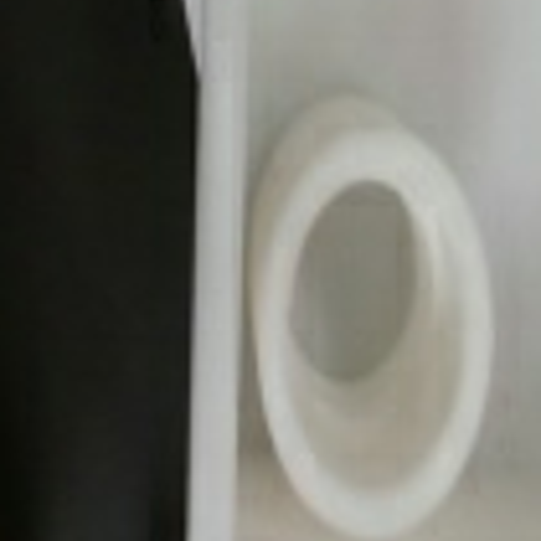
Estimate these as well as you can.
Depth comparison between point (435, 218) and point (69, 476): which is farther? point (69, 476)
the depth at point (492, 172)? about 14 centimeters
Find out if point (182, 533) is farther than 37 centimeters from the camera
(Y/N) N
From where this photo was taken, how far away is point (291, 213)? about 12 centimeters
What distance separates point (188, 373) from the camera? about 15 centimeters
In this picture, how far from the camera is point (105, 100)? about 14 centimeters
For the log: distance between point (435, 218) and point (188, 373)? about 5 centimeters
